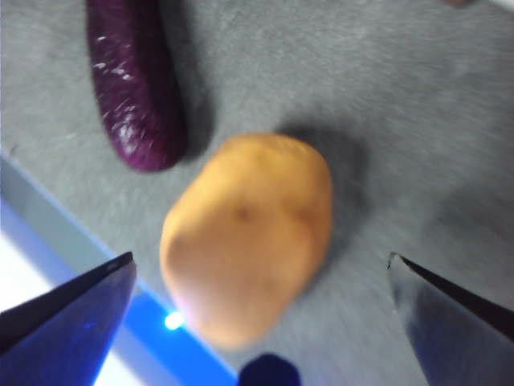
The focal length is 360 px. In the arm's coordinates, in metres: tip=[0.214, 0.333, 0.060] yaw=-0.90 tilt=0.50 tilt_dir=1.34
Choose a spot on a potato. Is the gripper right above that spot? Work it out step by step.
Potato: at (245, 240)
Where the gripper would land: (263, 261)
Offset right in the picture ≈ -0.005 m
Offset up in the picture ≈ 0.009 m
Picture right, in the arm's axes = (cos(yaw), sin(yaw)) = (cos(-0.90), sin(-0.90)) = (0.622, -0.783)
Picture up, in the arm's axes = (-sin(yaw), cos(yaw)) = (0.783, 0.622)
Move = offset right × picture right + offset up × picture up = -0.005 × (0.622, -0.783) + 0.009 × (0.783, 0.622) = (0.004, 0.010) m
Goal = tip + move = (0.214, 0.333) + (0.004, 0.010) = (0.218, 0.343) m
Distance to move = √(0.004² + 0.010²) = 0.011 m
Lined up (within 0.02 m)? 0.011 < 0.02, so yes
